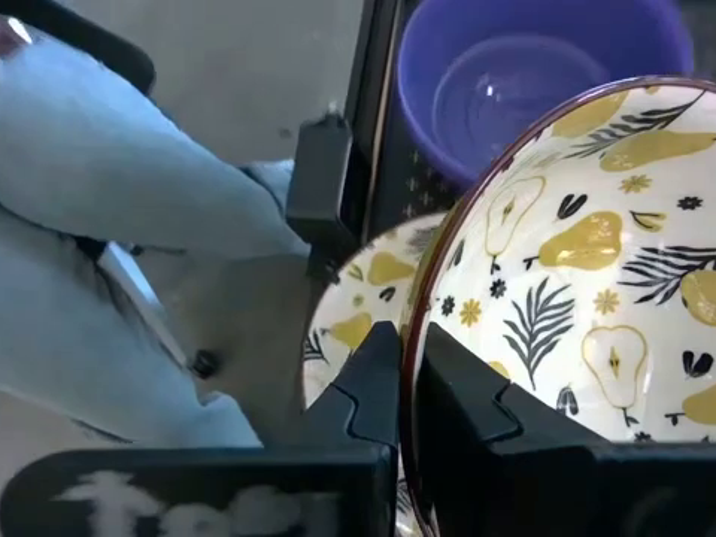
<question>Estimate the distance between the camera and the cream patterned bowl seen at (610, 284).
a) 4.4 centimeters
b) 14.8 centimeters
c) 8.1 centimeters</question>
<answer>b</answer>
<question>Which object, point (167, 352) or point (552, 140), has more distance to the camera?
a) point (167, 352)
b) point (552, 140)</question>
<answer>a</answer>
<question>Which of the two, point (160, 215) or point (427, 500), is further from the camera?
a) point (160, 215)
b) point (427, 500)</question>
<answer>a</answer>
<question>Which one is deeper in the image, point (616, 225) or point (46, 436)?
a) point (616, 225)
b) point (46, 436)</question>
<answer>b</answer>
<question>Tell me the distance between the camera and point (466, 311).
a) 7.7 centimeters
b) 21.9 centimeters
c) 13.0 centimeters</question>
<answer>c</answer>
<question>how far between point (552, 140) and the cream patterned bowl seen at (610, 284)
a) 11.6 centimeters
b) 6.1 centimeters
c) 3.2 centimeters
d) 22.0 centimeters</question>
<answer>b</answer>
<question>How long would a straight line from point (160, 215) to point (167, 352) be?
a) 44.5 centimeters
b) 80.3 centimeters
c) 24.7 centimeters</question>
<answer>c</answer>
